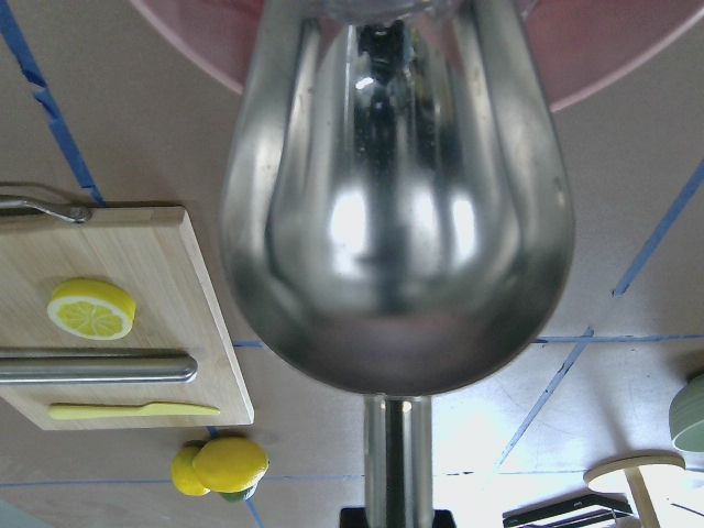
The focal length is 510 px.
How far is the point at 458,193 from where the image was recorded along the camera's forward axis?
11.0 centimetres

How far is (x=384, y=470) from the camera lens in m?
0.12

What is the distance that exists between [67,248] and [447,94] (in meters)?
0.32

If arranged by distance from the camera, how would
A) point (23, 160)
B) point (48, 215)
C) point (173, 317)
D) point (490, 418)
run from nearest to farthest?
point (23, 160) → point (48, 215) → point (173, 317) → point (490, 418)

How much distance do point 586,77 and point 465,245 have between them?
0.333 feet

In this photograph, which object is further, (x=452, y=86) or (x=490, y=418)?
(x=490, y=418)

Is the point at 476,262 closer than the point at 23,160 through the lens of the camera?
Yes

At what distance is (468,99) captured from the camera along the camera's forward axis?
11.4 centimetres

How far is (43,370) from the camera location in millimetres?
436

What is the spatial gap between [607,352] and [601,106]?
0.31 meters

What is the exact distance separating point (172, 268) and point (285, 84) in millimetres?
278

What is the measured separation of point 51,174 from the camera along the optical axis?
31.6 centimetres

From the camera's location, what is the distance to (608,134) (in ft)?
0.99

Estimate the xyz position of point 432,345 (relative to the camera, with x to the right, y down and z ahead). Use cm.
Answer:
(1.7, 1.8, 11.1)

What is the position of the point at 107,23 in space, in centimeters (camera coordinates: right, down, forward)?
(-11.8, -11.5, 24.4)

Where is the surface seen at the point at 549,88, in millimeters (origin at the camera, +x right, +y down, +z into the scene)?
(68, -61, 177)

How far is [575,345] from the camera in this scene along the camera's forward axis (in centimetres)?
49.7

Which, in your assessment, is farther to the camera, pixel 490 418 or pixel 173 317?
pixel 490 418

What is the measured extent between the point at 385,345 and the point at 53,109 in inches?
10.32

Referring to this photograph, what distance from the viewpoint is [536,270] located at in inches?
4.66

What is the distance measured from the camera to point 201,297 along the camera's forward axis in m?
0.39

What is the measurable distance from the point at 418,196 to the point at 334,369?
44 mm

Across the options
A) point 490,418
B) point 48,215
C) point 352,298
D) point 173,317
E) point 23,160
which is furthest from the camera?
point 490,418
